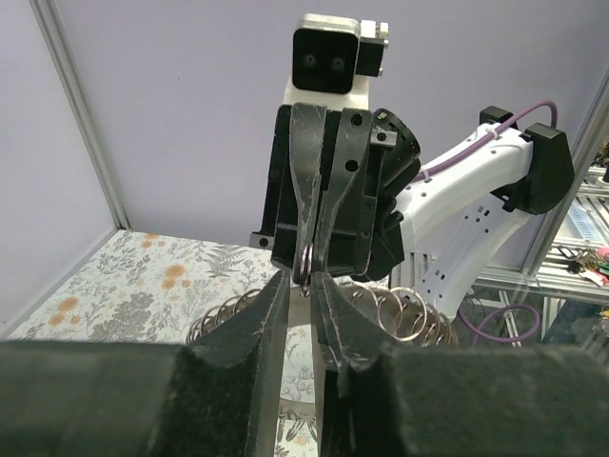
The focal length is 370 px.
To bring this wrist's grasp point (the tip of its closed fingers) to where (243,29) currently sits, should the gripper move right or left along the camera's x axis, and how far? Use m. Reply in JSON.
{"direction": "left", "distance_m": 0.112}

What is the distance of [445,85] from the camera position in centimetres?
64.9

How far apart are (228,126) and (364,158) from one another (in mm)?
629

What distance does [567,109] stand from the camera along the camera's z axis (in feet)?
2.058

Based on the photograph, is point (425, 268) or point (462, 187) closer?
point (462, 187)

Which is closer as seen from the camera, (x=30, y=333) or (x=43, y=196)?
(x=30, y=333)

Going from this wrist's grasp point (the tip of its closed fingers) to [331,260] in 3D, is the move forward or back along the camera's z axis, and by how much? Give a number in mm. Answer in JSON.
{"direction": "forward", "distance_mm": 75}

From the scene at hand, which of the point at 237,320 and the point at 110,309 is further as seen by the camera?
the point at 110,309

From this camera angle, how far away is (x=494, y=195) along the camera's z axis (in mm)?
467

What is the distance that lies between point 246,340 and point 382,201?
27.7cm

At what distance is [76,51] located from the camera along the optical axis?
30.07 inches

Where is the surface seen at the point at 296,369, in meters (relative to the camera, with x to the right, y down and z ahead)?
(-0.018, 0.235, 0.637)

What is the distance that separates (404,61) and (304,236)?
1.931 feet

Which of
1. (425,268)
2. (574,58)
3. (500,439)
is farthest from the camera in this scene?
(425,268)

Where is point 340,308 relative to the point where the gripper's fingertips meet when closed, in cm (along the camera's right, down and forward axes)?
(1.3, 0.2, -4.8)

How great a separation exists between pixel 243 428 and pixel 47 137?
3.014ft

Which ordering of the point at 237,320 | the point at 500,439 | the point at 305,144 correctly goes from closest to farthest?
the point at 500,439 < the point at 237,320 < the point at 305,144

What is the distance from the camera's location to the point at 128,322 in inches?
28.49

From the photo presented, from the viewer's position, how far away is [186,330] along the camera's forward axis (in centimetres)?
70.7

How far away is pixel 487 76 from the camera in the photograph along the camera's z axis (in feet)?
2.052

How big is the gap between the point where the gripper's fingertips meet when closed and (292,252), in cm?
7.4

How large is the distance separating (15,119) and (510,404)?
0.915 metres

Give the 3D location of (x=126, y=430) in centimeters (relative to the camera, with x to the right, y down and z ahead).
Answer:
(-1.4, 1.6, 2.9)

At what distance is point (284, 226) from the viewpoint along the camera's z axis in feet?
0.745

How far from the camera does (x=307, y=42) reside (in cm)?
22.7

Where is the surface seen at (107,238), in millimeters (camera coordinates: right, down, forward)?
(-518, 13, 953)

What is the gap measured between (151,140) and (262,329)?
875 millimetres
